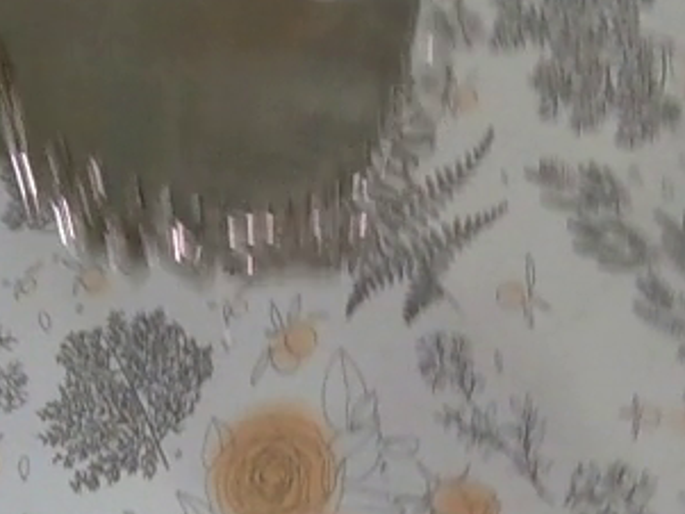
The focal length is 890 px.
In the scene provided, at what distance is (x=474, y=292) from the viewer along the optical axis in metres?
0.278

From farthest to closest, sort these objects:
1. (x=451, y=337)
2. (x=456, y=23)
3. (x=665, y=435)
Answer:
(x=456, y=23), (x=451, y=337), (x=665, y=435)

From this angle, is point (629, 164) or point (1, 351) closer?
point (629, 164)

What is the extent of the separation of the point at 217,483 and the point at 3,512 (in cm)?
7.4

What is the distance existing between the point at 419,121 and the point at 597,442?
0.395 feet

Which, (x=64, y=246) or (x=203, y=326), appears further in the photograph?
(x=64, y=246)

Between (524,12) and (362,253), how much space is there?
10.4cm

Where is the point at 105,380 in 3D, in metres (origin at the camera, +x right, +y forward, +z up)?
(-0.080, 0.294, -0.041)

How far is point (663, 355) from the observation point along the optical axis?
0.258m

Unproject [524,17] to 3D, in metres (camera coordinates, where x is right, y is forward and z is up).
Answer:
(0.063, 0.313, 0.084)

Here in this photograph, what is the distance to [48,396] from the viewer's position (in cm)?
29.6

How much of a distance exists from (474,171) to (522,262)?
0.118ft

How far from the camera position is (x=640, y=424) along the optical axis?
0.826 feet

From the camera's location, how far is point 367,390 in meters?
0.273

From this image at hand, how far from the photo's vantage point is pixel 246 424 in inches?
10.90

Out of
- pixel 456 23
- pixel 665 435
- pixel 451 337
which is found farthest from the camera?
pixel 456 23

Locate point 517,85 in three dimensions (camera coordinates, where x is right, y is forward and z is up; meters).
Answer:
(0.059, 0.303, 0.058)

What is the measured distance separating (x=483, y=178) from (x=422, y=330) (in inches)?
2.17

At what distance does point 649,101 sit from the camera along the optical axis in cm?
29.0

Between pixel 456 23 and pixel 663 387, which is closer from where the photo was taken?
pixel 663 387

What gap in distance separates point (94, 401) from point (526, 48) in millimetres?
189

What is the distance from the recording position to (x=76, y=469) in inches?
11.18

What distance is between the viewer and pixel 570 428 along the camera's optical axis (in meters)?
0.255
